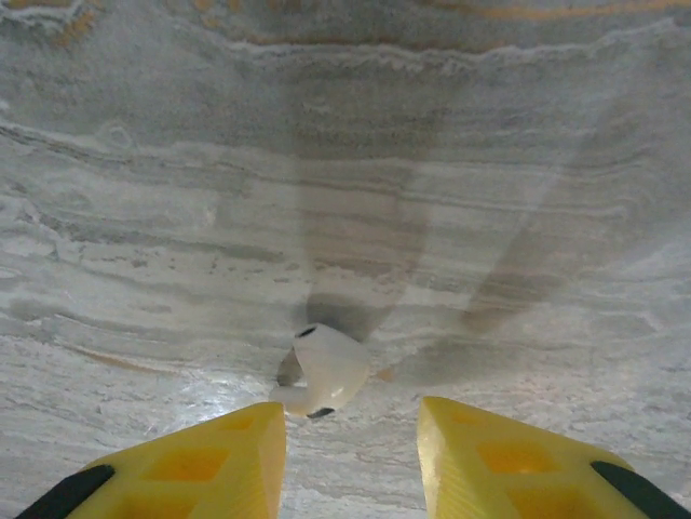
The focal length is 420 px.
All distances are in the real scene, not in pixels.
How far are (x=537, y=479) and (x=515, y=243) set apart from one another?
3.7 centimetres

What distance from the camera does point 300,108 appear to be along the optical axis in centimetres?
6.2

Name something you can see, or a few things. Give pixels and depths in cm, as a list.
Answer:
- loose earbud (327, 370): 8.3 cm
- table (486, 161): 6.5 cm

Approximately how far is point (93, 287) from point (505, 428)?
0.278 ft

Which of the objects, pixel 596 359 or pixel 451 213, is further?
pixel 596 359

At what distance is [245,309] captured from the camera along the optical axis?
0.09m

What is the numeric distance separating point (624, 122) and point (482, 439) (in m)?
0.05

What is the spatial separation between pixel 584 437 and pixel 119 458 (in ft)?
0.36

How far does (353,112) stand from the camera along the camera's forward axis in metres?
0.06

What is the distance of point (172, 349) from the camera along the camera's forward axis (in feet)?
0.32

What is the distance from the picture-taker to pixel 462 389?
0.10 m

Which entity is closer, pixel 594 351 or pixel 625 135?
pixel 625 135

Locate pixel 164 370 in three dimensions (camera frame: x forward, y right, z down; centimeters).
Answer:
(10.2, -4.5, 2.7)

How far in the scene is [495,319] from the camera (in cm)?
8.6

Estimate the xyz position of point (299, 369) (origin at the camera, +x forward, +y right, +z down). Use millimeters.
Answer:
(99, -11, 26)

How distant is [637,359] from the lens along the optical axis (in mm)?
91

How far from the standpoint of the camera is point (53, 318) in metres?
0.09

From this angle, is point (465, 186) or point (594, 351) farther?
point (594, 351)
